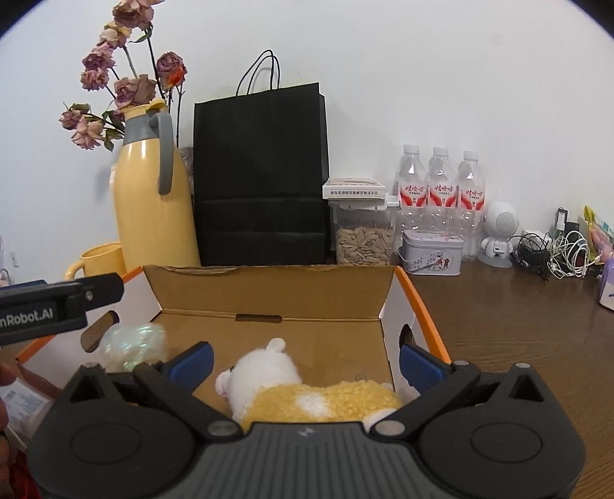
depth of the yellow-and-white plush lamb near (268,370)
A rough figure will do. Don't use digits.
One hundred eighty-two millimetres

Which lies at the greater depth: the packet near (132,347) or the point at (128,204)?
The point at (128,204)

Of the point at (153,261) and the point at (496,386), which one is farther from the camera?
The point at (153,261)

Depth of the point at (500,359) from the viewer? A rough figure will do. Don't use digits.
Two hundred forty-four millimetres

From the viewpoint of this shot, is the point at (243,61) under 200 millimetres away? Yes or no?
No

Is the point at (163,174) out past 200 millimetres from the camera? Yes or no?
Yes

The point at (473,210) — depth? A rough figure will do. Don't use digits.
Four hundred seventy-nine millimetres

